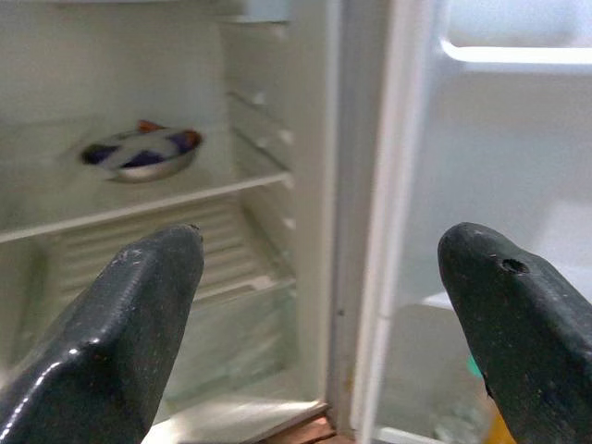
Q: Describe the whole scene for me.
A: Two dark gripper fingers reach in from the bottom of the view toward an open white fridge. A shallow metal dish with something blue, white and reddish in it sits on a shelf on the left, and the rest of the shelving there looks mostly empty. The open door is on the right, with a few blurry items low down, including something green and something orange-yellow.
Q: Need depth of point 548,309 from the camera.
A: 6.2 centimetres
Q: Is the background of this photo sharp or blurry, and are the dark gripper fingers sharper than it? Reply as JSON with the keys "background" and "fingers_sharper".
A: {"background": "blurry", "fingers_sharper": true}
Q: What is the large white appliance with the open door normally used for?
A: It is a refrigerator, normally used to keep food and drinks cold.
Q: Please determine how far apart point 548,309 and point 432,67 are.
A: 19.8 centimetres
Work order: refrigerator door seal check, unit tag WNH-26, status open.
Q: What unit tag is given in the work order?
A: The unit tag in the work order is WNH-26.
